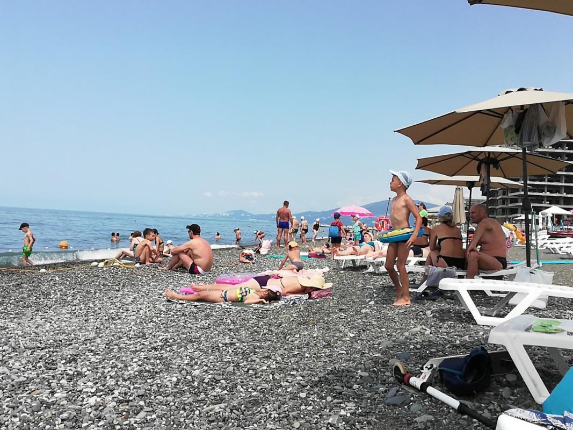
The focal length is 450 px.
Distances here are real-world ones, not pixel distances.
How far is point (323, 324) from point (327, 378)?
1.75 meters

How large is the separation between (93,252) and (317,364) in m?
19.5

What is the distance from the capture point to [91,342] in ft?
16.3

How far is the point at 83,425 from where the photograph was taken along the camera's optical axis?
9.94 ft

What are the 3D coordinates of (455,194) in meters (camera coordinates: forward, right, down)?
(13.37, 5.15, -0.63)

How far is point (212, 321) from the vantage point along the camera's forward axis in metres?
5.81

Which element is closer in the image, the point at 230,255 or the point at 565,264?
the point at 565,264

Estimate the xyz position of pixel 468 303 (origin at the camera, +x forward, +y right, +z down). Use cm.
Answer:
(440, 182, 89)

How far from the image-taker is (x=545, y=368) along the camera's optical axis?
3.37 m

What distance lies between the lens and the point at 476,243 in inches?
244

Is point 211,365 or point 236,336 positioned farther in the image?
point 236,336

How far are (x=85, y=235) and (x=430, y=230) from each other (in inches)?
1479

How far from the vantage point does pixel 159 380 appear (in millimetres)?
3739

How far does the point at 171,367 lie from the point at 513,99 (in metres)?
4.36

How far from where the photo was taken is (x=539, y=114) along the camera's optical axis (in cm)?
541

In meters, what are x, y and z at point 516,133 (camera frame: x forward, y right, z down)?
(5.75, 3.03, -1.07)

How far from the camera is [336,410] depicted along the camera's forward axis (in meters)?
3.00

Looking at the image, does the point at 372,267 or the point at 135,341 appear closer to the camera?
the point at 135,341

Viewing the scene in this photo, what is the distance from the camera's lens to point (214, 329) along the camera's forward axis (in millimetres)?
5395

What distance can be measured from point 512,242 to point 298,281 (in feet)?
57.7

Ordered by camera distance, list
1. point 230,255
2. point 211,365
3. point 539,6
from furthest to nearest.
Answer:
point 230,255 → point 211,365 → point 539,6

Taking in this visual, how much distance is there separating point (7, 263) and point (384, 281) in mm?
13803

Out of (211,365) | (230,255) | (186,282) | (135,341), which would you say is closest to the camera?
(211,365)
